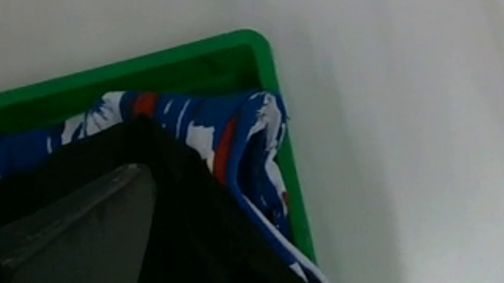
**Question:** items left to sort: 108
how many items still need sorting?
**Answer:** 108 items

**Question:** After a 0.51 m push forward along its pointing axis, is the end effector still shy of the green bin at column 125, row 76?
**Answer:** No.

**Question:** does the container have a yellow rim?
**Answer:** no, its rim is green.

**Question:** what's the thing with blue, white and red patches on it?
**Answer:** it looks like a piece of patterned cloth, bunched up.

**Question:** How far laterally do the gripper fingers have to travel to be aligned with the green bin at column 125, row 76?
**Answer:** For the green bin at column 125, row 76: 0.145 m left.

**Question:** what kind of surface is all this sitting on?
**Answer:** it's on a plain, pale whitish-grey surface.

